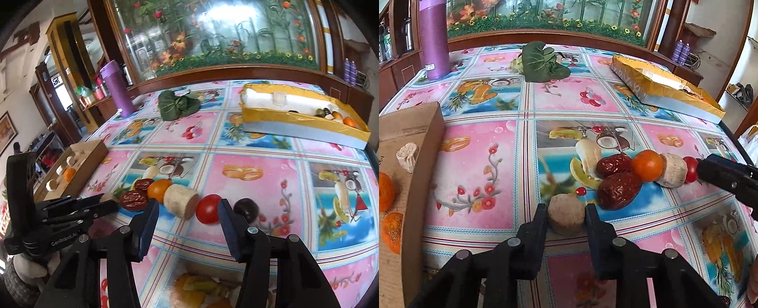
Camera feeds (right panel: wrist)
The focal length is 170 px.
Where along the depth axis is the beige round chunk at <565, 217>, counting from the camera?
10.6 centimetres or so.
Tell me the depth offset from the cardboard box at <423, 154> to the cherry tomato at <691, 167>.
Around 4.6 centimetres deeper.
Looking at this photo, what's the depth of the surface at <565, 157>?
Around 16.9 centimetres.
Depth of the fruit-print tablecloth at <477, 170> from the viewer?
Somewhere near 14.3 centimetres.
